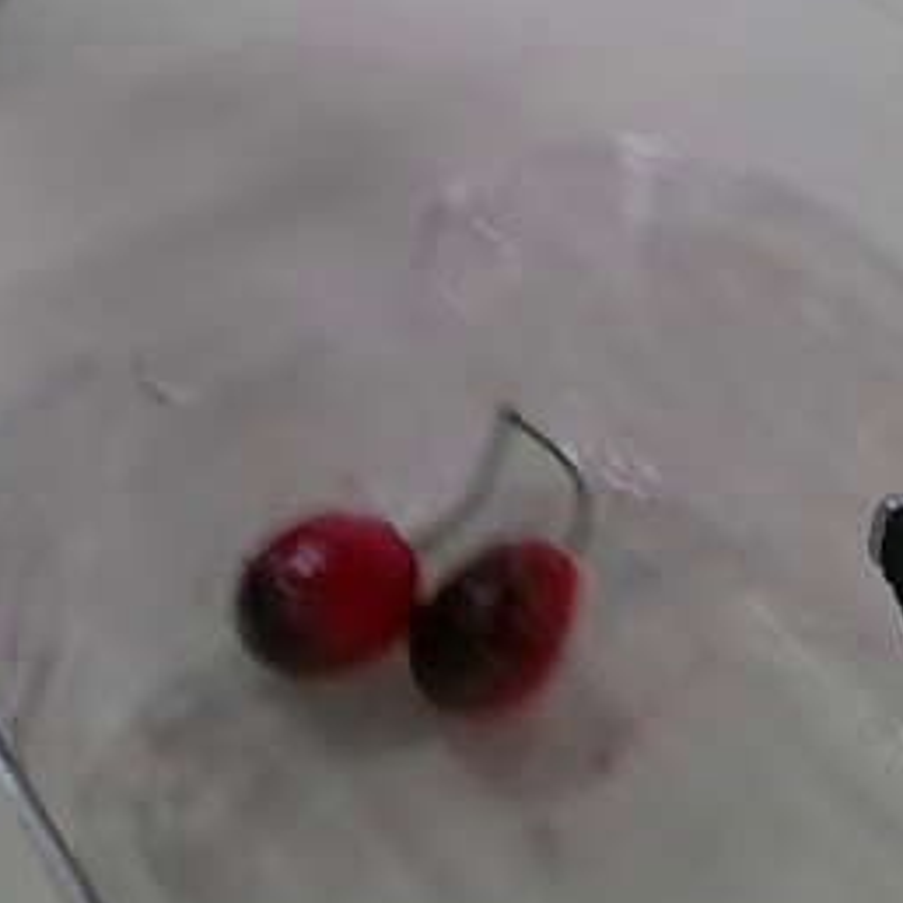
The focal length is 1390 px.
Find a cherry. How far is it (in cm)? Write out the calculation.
Location: (323, 596)
Edges: (239, 595), (414, 595)
Size in pixels = 414 - 239 = 175 px
Real size: about 3.0 cm
Distance = focal length * real size / size in pixels = 1390 * 3.0 / 175 = 23.8 cm
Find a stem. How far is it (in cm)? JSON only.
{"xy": [512, 421], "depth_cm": 27.9}
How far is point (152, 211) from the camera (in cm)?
32.3
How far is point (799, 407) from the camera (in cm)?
27.7
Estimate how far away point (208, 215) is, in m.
0.321
